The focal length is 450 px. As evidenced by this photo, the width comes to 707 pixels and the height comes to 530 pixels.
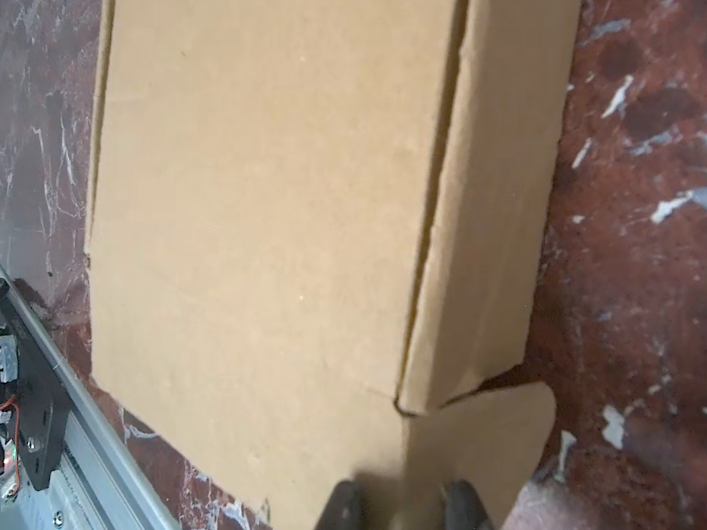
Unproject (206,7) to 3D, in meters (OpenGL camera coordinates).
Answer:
(-0.039, 0.065, -0.124)

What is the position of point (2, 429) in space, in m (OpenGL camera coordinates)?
(-0.285, -0.124, -0.410)

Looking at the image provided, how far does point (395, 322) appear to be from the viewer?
0.084 m

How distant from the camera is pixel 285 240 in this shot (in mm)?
105

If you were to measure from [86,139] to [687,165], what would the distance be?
344mm

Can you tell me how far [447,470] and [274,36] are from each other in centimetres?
9.6

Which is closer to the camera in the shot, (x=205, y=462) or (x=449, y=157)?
(x=449, y=157)

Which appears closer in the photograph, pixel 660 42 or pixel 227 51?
pixel 660 42

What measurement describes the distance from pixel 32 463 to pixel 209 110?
13.19 inches

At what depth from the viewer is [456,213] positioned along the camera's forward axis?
0.258 feet

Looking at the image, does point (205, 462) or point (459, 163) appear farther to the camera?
point (205, 462)

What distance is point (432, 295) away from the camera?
0.080 metres

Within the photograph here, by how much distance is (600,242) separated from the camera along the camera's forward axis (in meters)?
0.107

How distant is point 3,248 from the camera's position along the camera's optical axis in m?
0.447

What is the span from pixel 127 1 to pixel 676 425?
0.635 feet

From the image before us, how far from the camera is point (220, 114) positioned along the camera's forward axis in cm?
12.1

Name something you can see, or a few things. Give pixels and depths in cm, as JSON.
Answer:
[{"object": "box", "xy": [291, 114], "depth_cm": 10.2}]

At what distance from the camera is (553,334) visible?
0.115m
